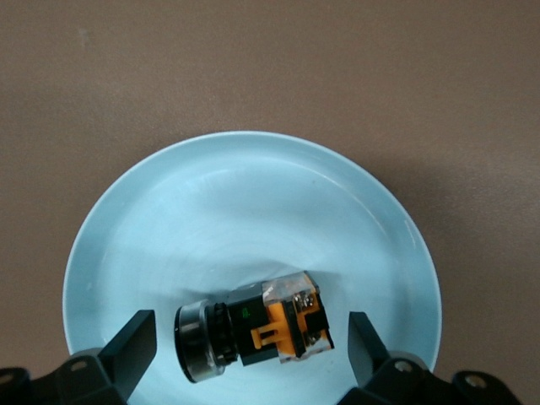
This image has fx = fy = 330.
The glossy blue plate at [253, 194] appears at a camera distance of 0.164 m.
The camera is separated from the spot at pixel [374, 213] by 0.159 m.
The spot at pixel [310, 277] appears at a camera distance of 0.166 m.
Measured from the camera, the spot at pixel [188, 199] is 0.165 m away.
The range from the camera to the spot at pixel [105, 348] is 0.116 m.
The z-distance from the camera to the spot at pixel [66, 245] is 0.178 m.
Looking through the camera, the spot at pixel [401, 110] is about 0.161 m away.
